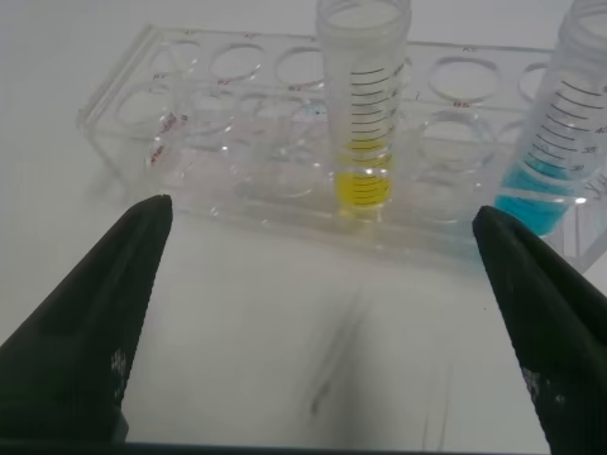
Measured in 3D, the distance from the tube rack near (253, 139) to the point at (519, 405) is 18 cm.
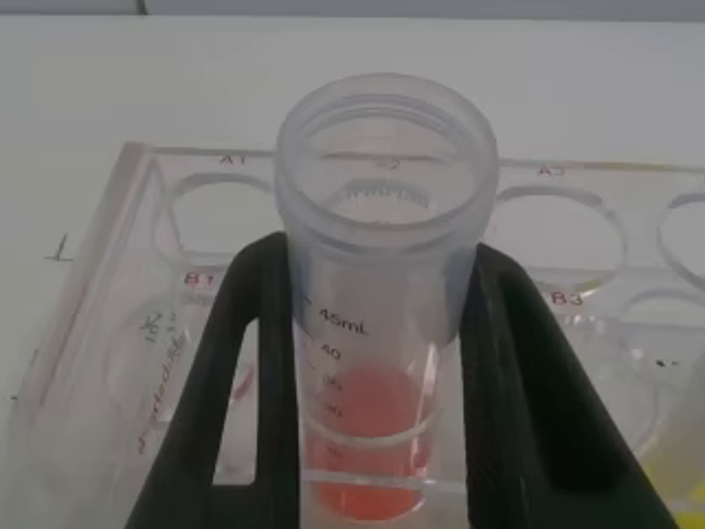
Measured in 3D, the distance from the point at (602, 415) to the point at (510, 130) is 21 cm.
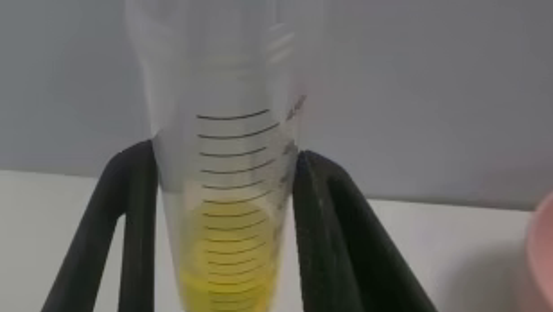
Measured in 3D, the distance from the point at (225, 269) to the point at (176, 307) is 24 cm.
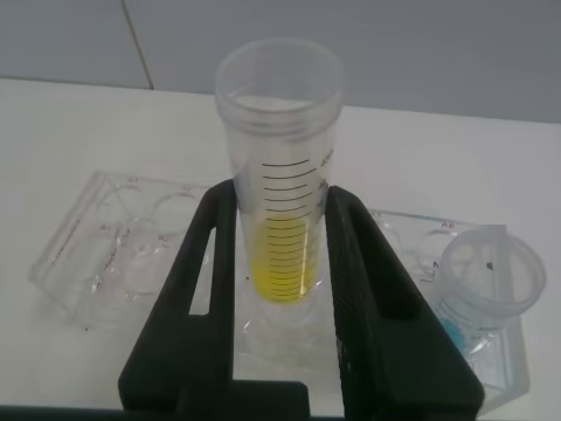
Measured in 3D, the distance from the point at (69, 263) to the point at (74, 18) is 24 cm.
